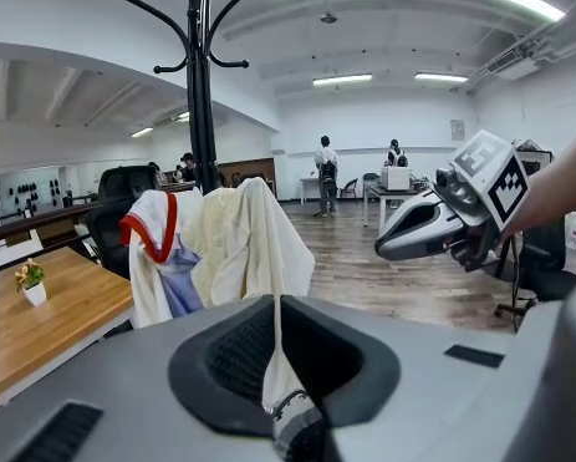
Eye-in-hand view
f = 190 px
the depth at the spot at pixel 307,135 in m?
The spot at pixel 307,135 has a depth from the camera of 4.69 metres.
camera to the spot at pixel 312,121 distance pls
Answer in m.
From where the picture was taken, the spot at pixel 312,121 is about 4.51 metres away.
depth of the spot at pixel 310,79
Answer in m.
In camera coordinates, the spot at pixel 310,79 has a depth of 3.57 metres.
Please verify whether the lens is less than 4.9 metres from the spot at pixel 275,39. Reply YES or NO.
YES
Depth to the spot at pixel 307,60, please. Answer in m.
The camera sees the spot at pixel 307,60 at a depth of 2.99 metres.
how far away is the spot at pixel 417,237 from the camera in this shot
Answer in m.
From the lens, the spot at pixel 417,237 is about 0.20 metres away.
